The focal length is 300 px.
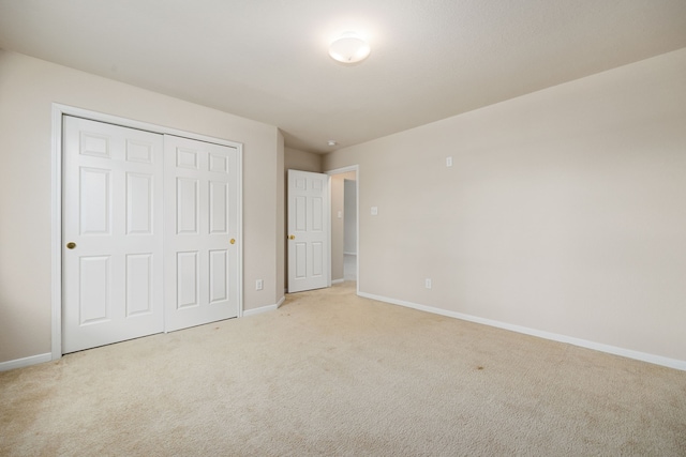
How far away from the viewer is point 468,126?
3.55 metres

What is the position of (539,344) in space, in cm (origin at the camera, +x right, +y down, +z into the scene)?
(187, 110, 283)

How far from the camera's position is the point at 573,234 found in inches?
111

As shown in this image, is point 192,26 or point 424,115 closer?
point 192,26

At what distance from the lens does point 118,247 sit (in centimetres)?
285

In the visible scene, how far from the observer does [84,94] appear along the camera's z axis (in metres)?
2.63

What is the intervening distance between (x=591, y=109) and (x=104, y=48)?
4124 millimetres

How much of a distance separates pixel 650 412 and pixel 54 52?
15.9ft

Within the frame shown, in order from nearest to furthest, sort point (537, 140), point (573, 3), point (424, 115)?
point (573, 3), point (537, 140), point (424, 115)

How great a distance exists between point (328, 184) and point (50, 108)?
366cm

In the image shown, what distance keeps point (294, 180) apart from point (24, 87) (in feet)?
10.2

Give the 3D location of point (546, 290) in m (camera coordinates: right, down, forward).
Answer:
(2.03, 0.62, 2.98)

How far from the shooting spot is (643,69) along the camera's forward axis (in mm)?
2479

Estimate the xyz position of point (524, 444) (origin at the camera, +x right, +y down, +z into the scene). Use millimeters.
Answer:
(928, 1106, 1522)

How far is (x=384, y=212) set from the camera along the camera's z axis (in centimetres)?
450

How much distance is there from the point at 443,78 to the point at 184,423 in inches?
128

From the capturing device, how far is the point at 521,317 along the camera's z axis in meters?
3.14

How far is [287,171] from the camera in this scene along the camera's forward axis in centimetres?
490

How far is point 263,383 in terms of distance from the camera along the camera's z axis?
2.13m

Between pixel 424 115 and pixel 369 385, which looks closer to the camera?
pixel 369 385

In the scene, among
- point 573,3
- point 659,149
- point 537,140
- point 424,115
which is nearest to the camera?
point 573,3

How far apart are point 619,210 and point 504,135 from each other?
49.7 inches
